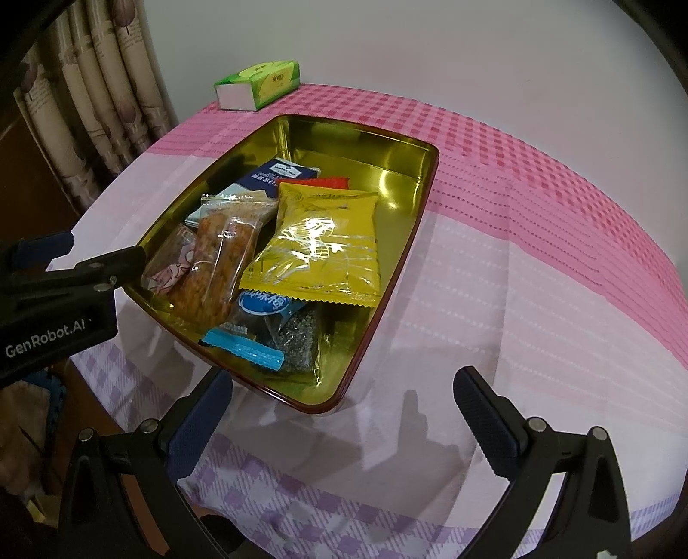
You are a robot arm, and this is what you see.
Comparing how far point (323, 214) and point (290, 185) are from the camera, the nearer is point (323, 214).
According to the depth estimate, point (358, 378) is 16 centimetres from the camera.
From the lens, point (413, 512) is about 12 centimetres away.
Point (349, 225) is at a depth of 15 centimetres.
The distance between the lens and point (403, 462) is 13 centimetres.
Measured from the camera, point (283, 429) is 14 centimetres away.
